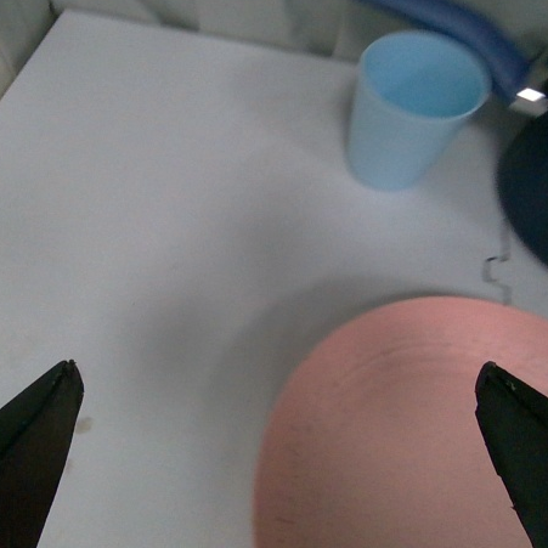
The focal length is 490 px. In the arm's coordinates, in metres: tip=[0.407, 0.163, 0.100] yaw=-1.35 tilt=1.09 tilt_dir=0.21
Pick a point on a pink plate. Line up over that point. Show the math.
Pink plate: at (374, 459)
Spot straight below the gripper: (230, 493)
Offset right in the picture ≈ 0.081 m
Offset up in the picture ≈ 0.018 m
Picture right, in the arm's axes = (cos(yaw), sin(yaw)) = (cos(-1.35), sin(-1.35)) = (0.219, -0.976)
Picture up, in the arm's axes = (-sin(yaw), cos(yaw)) = (0.976, 0.219)
Move = offset right × picture right + offset up × picture up = 0.081 × (0.219, -0.976) + 0.018 × (0.976, 0.219) = (0.035, -0.075) m
Goal = tip + move = (0.407, 0.163) + (0.035, -0.075) = (0.442, 0.088) m
Distance to move = √(0.035² + (-0.075)²) = 0.083 m
Lined up to begin with (within 0.02 m)? 0.083 ≥ 0.02, so no
